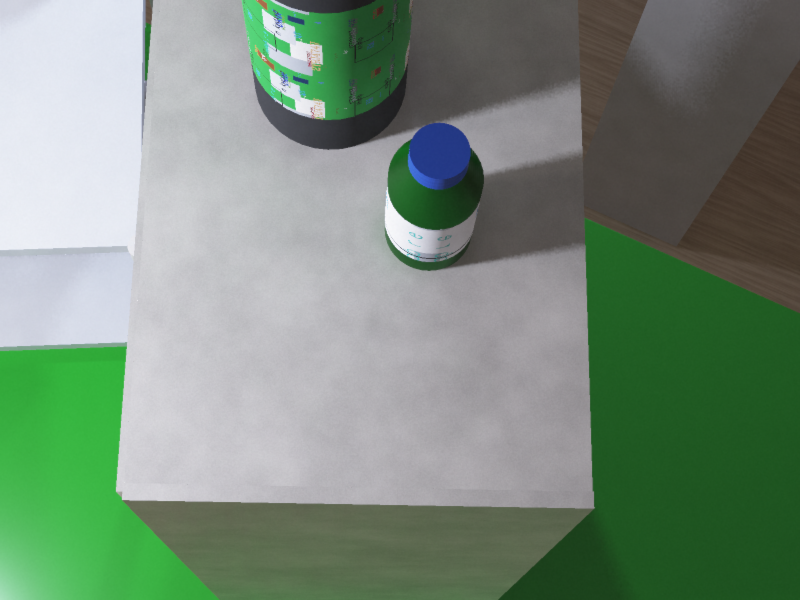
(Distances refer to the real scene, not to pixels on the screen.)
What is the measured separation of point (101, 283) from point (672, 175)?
3.542 ft

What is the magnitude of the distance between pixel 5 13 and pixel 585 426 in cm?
65.3

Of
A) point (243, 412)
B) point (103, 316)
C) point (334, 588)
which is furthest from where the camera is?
point (103, 316)

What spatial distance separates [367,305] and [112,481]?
624mm

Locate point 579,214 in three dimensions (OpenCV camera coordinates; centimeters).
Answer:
(10.2, -4.8, 77.6)

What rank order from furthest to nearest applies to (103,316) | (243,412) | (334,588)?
1. (103,316)
2. (334,588)
3. (243,412)

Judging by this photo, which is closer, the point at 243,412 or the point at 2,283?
the point at 243,412

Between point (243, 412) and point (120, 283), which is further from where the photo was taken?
point (120, 283)

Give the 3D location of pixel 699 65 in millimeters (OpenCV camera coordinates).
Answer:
(398, -311, 1819)

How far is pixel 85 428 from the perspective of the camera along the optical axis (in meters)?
1.314

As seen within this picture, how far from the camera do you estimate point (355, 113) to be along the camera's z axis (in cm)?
74.3

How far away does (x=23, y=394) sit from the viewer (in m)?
1.322

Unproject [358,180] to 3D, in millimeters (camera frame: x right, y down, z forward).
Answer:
(-24, -68, 778)

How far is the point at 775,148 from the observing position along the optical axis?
2425mm

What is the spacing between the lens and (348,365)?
2.443ft

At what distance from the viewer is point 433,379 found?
0.744 meters

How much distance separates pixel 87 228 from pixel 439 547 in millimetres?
396

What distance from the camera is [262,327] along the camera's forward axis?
0.750 meters

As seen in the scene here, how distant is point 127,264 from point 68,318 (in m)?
0.078

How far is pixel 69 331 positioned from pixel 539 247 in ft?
2.261

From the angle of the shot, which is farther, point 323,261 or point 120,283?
point 120,283

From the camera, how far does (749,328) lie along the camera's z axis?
1.367 metres

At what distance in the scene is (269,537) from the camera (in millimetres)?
847
